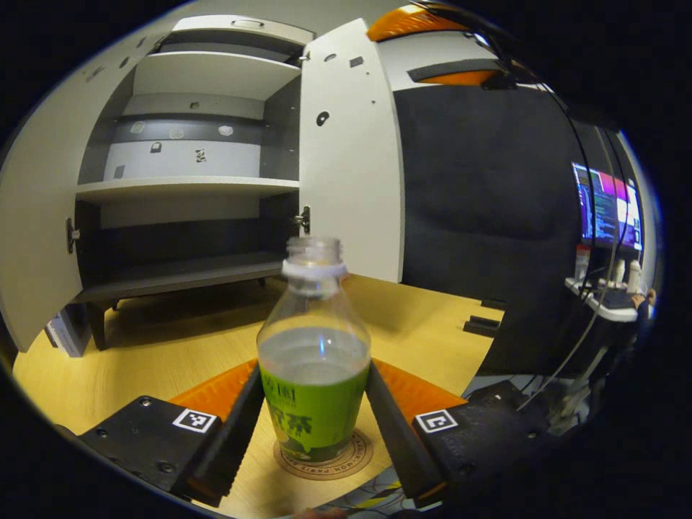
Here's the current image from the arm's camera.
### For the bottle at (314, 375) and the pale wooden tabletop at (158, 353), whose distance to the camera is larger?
the pale wooden tabletop

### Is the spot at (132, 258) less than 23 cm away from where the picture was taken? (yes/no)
no

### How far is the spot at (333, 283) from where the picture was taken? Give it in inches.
4.3 in

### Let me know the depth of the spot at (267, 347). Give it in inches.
3.9 in

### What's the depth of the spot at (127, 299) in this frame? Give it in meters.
0.456 m

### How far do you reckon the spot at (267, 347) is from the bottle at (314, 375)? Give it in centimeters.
2.7 cm

